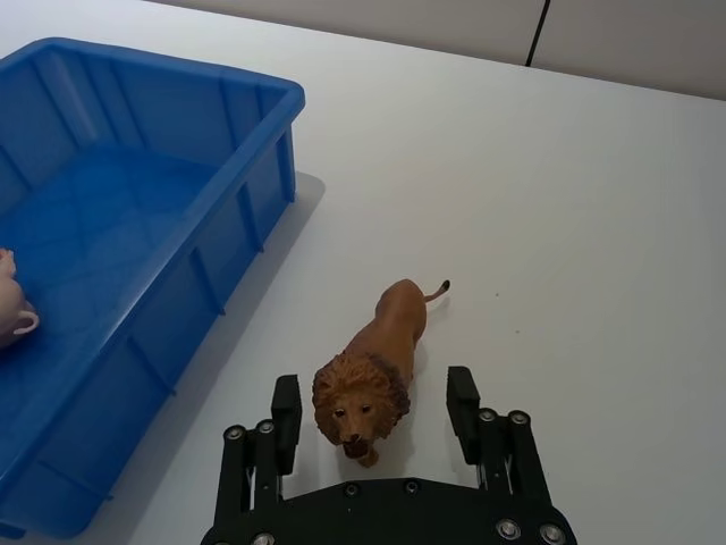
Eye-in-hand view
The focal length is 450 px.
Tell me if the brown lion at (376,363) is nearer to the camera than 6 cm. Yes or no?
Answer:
no
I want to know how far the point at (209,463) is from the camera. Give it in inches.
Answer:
7.4 in
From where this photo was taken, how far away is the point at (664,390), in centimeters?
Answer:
21.8 cm
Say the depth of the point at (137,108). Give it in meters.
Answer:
0.289 m
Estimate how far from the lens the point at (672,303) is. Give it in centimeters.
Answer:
25.2 cm
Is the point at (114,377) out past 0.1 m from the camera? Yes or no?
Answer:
yes
